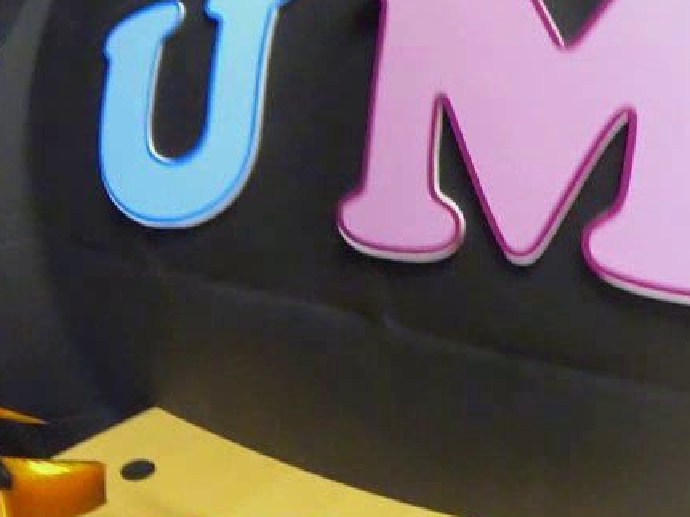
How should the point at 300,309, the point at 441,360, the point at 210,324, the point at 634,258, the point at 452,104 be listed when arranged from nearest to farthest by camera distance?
the point at 634,258
the point at 452,104
the point at 441,360
the point at 300,309
the point at 210,324

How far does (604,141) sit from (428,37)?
0.518ft

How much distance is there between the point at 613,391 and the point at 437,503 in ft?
0.848

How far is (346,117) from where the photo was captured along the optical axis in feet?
1.318

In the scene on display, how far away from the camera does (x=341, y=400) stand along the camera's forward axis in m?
0.495

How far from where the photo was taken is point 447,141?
0.354m

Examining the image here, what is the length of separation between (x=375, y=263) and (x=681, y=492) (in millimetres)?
342

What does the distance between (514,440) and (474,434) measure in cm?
3.8

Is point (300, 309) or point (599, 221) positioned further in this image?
point (300, 309)

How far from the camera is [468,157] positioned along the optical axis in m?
0.343

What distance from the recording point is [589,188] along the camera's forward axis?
0.988 feet

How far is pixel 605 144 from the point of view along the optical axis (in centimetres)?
28.8

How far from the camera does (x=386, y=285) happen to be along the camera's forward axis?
0.418 meters

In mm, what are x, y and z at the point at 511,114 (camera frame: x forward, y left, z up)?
(320, -102, 111)

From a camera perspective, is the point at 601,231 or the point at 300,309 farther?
the point at 300,309

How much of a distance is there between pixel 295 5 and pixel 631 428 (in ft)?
1.646

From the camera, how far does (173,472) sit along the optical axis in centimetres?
58.5

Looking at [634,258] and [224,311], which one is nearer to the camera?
[634,258]

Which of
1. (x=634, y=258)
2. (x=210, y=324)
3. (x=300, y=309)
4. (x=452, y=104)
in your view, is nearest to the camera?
(x=634, y=258)

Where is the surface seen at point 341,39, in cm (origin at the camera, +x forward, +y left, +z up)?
(39.4, 2.3, 20.0)

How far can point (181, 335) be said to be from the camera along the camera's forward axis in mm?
615

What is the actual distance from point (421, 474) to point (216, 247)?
332 mm

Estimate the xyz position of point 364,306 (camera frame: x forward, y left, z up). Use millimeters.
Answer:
(437, -16, -45)
